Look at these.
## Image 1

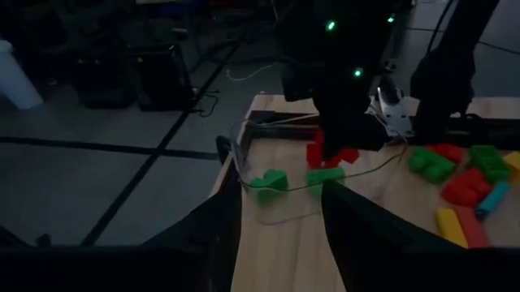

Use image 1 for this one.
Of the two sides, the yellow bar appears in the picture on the right.
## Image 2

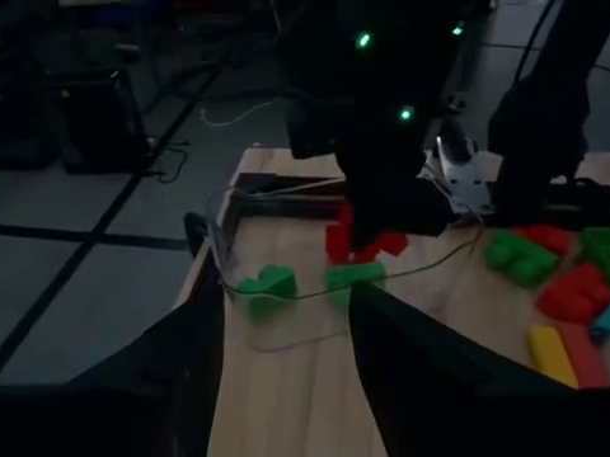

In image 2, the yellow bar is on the right.
